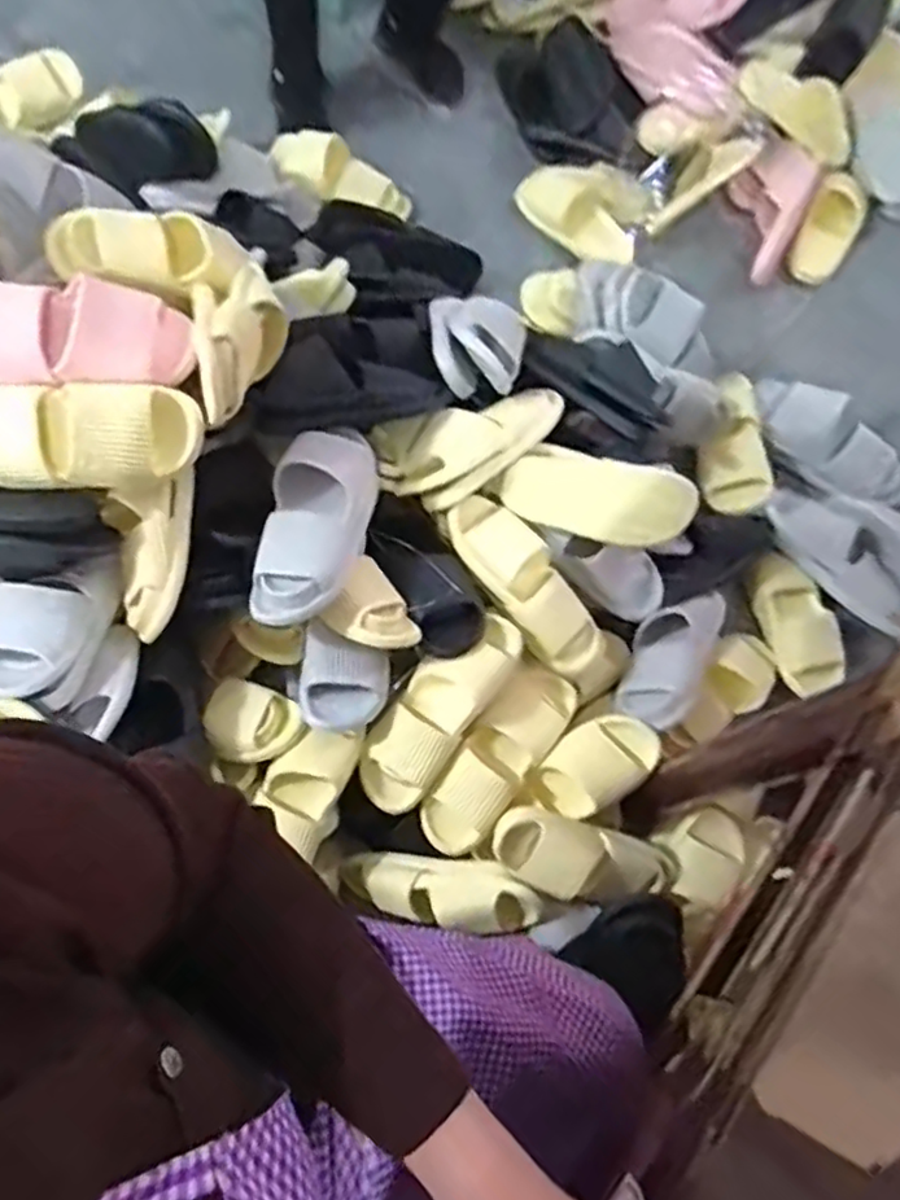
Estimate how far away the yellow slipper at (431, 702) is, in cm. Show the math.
Edge pixels: (504, 617), (371, 802)
Real size parallel to the image plane: about 30.2 cm
Size in pixels = sqrt((504 - 371)^2 + (802 - 617)^2) = 228 px
Focal length: about 760 px
Depth = focal length * real size / size in pixels = 760 * 30.2 / 228 = 100.7 cm
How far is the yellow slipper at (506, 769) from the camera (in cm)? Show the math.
Edge pixels: (556, 674), (432, 848)
Real size parallel to the image plane: about 29.0 cm
Size in pixels = sqrt((556 - 432)^2 + (848 - 674)^2) = 214 px
Depth = focal length * real size / size in pixels = 760 * 29.0 / 214 = 103.0 cm
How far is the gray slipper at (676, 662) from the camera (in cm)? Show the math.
Edge pixels: (712, 593), (661, 732)
Real size parallel to the image plane: about 22.1 cm
Size in pixels = sqrt((712 - 661)^2 + (732 - 593)^2) = 148 px
Depth = focal length * real size / size in pixels = 760 * 22.1 / 148 = 113.5 cm
